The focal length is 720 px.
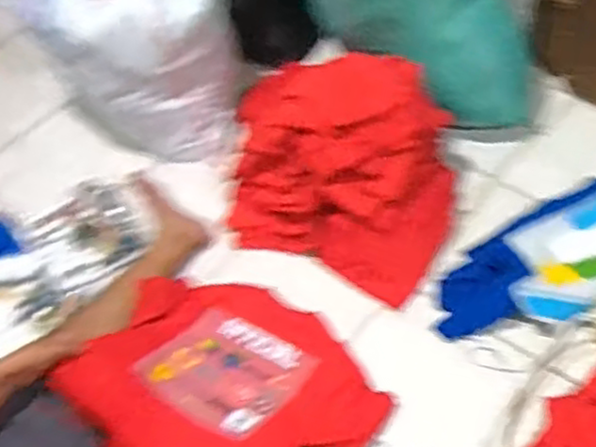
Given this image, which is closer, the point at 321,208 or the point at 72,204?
the point at 321,208

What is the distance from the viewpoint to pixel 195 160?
2042 mm

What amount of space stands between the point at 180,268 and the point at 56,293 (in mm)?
290

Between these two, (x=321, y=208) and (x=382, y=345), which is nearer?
(x=382, y=345)

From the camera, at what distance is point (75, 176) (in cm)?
230.1

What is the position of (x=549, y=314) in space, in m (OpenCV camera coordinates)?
(0.572, 0.206, 1.552)

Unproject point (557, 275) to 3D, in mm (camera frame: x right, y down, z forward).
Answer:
(604, 118, 1589)

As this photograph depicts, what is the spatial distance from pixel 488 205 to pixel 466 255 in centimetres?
15.9

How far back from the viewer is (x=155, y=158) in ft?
6.80

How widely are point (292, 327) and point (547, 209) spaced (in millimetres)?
685

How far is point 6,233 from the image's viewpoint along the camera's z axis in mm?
2095

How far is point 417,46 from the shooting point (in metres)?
1.88

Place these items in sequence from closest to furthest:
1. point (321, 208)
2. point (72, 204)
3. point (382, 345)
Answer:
point (382, 345), point (321, 208), point (72, 204)

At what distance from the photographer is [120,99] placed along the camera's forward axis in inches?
79.77

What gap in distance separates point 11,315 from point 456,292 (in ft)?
3.38

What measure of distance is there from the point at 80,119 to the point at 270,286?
2.851 feet

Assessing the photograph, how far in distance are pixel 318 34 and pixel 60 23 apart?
2.309 feet

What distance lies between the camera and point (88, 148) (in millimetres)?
2331

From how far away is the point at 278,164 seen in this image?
1.82 metres

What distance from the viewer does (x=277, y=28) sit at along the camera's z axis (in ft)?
7.23

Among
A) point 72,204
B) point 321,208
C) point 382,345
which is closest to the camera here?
point 382,345

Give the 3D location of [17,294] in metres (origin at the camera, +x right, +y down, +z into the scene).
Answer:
(-0.646, 0.179, 1.884)

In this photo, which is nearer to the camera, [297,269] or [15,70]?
[297,269]
